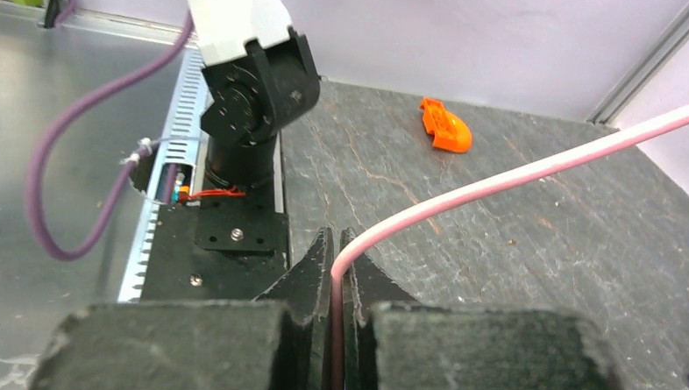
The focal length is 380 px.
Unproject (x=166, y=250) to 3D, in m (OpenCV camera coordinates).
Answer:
(-0.147, 0.046, 0.312)

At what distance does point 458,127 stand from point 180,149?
38.4 centimetres

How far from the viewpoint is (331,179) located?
0.436 metres

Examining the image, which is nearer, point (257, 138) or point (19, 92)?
point (257, 138)

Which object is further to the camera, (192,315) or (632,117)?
(632,117)

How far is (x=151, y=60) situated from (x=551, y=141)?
25.22 inches

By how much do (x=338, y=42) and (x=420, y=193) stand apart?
0.321m

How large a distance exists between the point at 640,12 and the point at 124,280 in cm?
88.5

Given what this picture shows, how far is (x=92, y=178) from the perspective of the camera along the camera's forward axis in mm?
344

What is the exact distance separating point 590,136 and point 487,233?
43.1 centimetres

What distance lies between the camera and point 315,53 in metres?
0.640

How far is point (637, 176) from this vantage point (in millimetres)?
652

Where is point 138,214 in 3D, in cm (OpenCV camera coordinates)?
(-18.2, 1.7, 33.2)

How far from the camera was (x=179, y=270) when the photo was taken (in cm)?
30.2

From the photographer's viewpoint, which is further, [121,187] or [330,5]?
[330,5]

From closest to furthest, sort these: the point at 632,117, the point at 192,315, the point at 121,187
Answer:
the point at 192,315 < the point at 121,187 < the point at 632,117

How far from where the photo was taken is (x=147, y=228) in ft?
1.064

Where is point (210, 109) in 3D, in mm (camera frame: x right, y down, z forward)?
(-108, -69, 304)

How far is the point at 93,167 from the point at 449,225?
0.371 meters

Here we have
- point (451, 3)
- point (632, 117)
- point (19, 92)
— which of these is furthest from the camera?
point (632, 117)

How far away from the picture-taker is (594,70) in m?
0.748

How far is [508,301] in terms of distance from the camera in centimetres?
38.1

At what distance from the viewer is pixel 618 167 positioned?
65.4cm
